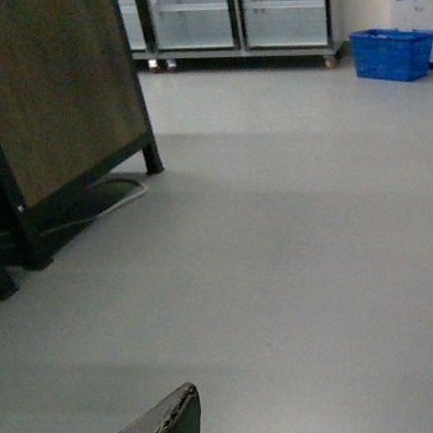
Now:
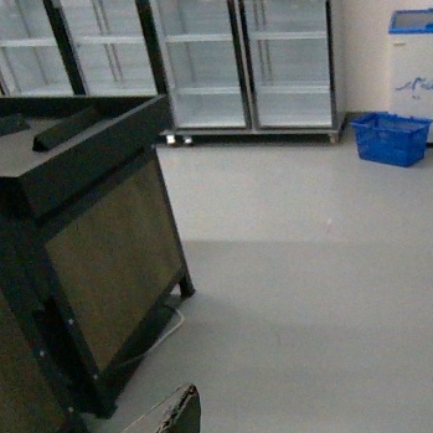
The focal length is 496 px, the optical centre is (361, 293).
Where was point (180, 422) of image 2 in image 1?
on the gripper
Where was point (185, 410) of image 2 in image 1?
on the gripper
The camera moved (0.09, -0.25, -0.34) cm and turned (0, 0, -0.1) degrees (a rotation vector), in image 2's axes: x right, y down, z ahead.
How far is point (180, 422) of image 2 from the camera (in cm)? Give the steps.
Match in image 1: it moves with the camera, so can't triangulate
Depth ≈ 8.9 cm
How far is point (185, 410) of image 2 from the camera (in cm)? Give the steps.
Match in image 1: it moves with the camera, so can't triangulate
Depth ≈ 9.1 cm
